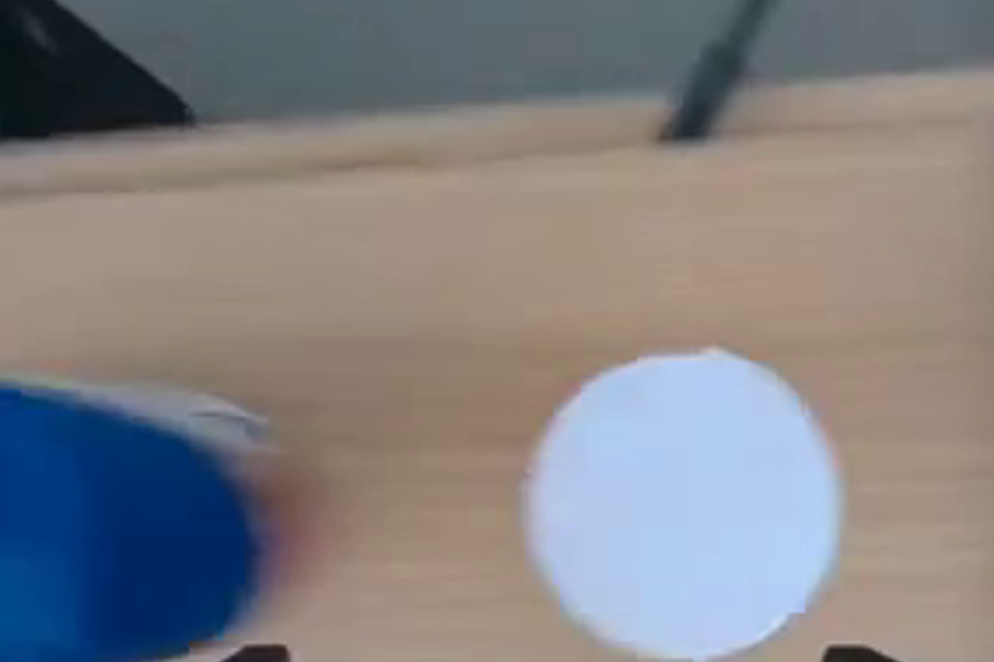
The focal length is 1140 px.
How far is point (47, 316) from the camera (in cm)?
24.3
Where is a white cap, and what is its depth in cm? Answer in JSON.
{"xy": [684, 492], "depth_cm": 17.0}
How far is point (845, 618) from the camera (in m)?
0.234
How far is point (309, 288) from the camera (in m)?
0.237
